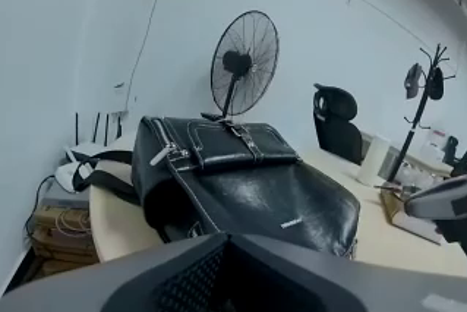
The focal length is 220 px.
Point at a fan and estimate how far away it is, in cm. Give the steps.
Location: (246, 50)
Edges: (212, 60), (275, 71)
Span in the image = sqrt((275 - 212)**2 + (71 - 60)**2) = 64 px
Actual span ~ 47.4 cm
Distance from the camera = focal length * actual span / span in the image = 220 * 47.4 / 64 = 162.9 cm
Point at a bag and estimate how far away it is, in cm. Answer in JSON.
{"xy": [201, 177], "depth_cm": 26.2}
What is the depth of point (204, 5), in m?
1.58
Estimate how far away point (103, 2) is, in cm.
97.1
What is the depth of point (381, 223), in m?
0.44
